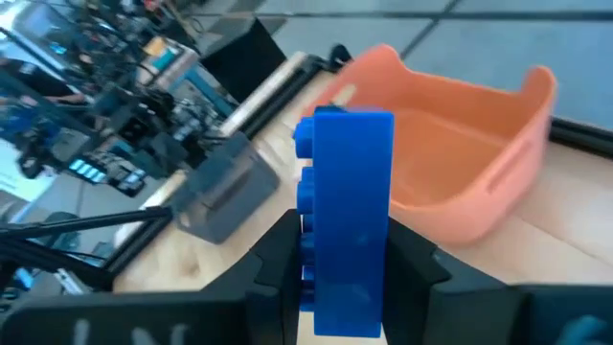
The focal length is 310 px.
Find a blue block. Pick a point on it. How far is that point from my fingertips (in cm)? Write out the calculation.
Where the fingertips would meet: pixel (334, 223), depth ≈ 10.9 cm
Blue block: pixel (350, 230), depth ≈ 8.1 cm
Ahead = object depth - fingertip depth = 8.1 - 10.9 = -2.8 cm
Right of the fingertips ≈ 0.1 cm
Down from the fingertips ≈ -0.3 cm
Distance = √(ahead² + right² + down²) = √((-2.8)² + 0.1² + (-0.3)²) = 2.8 cm
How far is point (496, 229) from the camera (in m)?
0.319
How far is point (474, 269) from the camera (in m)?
0.064
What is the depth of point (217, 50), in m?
2.389
